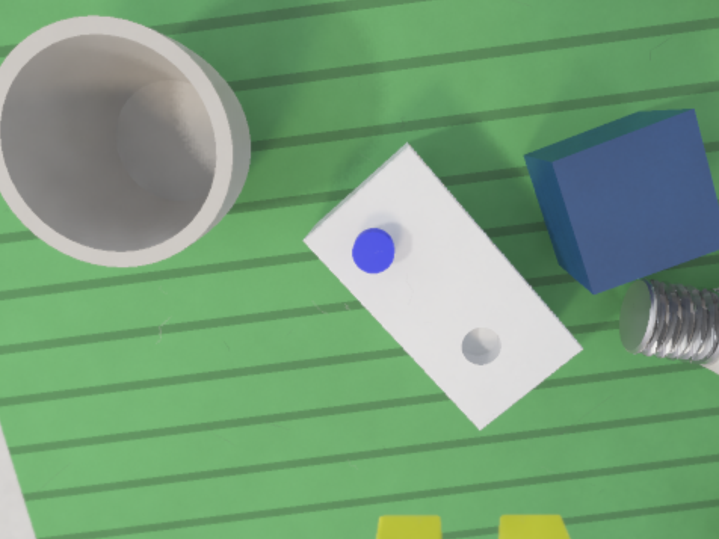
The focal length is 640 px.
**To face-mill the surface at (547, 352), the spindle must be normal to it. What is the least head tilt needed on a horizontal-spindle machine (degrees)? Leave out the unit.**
90

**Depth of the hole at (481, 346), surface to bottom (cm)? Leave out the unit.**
0.9

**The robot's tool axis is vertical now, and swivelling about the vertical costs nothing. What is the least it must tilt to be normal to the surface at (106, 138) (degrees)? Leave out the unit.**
71

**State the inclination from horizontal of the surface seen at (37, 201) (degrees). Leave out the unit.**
89

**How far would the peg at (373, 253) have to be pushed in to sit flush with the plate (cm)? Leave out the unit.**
0.8

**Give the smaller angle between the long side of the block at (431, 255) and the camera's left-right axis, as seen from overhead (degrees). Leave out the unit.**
48

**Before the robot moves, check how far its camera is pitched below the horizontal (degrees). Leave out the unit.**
77

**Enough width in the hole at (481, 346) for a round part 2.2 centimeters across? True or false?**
false

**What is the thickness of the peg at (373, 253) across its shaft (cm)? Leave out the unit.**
1.2

